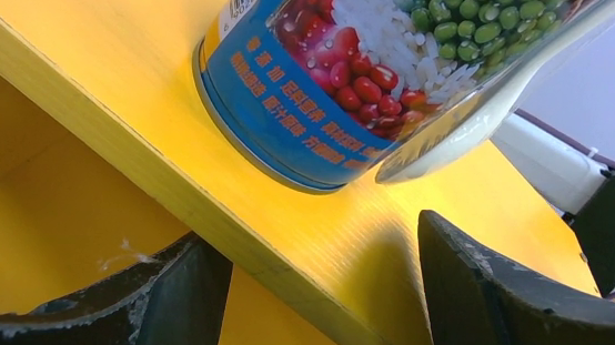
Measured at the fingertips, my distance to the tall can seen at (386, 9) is 78 millimetres.
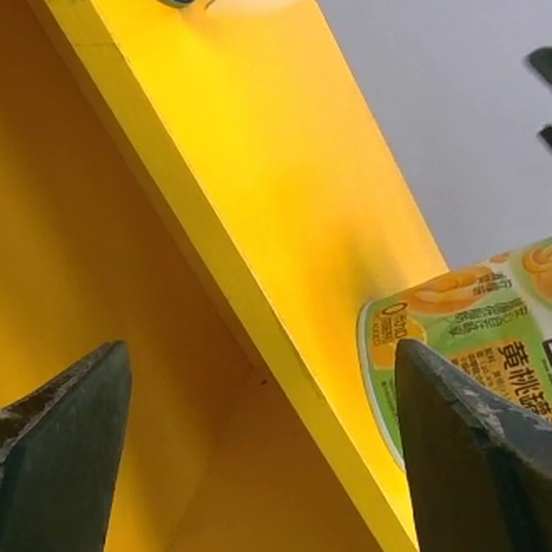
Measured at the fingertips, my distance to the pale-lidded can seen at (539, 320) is 105 millimetres.
